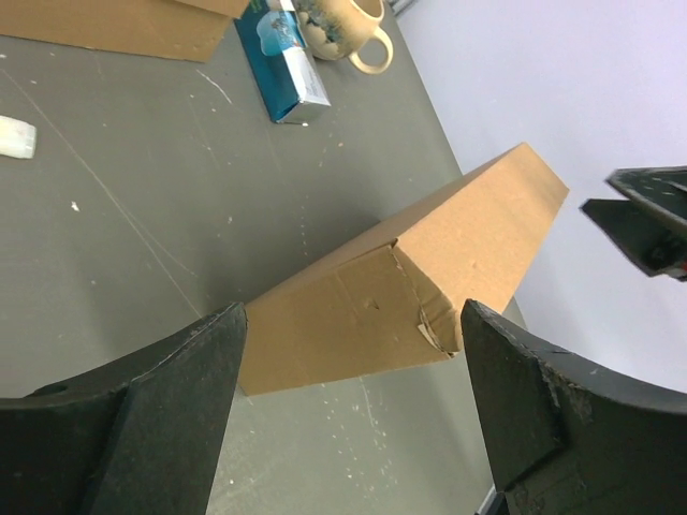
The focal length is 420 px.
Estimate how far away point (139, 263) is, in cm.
28.7
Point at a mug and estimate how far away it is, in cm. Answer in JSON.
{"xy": [337, 27], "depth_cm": 45.4}
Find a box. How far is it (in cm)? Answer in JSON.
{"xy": [373, 308], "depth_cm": 20.7}
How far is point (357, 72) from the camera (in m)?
0.575
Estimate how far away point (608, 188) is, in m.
0.637
